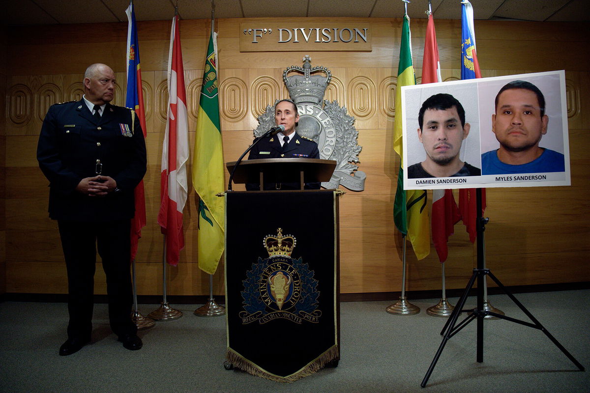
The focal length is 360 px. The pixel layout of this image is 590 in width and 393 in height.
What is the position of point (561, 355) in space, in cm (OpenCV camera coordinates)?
(150, 89, 202)

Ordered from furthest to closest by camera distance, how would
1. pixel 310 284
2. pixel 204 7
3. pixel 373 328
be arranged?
pixel 204 7, pixel 373 328, pixel 310 284

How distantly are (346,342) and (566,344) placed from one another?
134 cm

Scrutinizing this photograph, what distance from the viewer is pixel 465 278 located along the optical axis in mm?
3451

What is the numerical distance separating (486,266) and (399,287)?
35.5 inches

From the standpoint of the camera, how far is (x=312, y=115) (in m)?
3.35

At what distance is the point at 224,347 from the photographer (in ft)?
7.42

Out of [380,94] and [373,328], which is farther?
[380,94]

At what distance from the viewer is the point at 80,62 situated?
11.4ft

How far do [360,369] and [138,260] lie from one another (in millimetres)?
2373

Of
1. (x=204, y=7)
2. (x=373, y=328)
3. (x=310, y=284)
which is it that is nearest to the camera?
(x=310, y=284)

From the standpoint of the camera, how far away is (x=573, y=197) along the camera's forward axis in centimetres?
362

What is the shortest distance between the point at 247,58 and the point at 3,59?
7.81ft

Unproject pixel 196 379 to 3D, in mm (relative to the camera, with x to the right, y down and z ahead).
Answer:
(-495, 926, 1812)

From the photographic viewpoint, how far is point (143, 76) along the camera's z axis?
3.46 meters

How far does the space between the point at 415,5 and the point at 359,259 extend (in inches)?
95.3

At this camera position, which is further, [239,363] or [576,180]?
[576,180]

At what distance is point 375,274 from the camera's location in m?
3.40

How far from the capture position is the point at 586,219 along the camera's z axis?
3.62m

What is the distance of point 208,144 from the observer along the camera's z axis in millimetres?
3076

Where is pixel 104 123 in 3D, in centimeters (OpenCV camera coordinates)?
(-119, -46, 225)

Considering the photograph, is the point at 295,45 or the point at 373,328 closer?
the point at 373,328

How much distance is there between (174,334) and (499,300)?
284cm
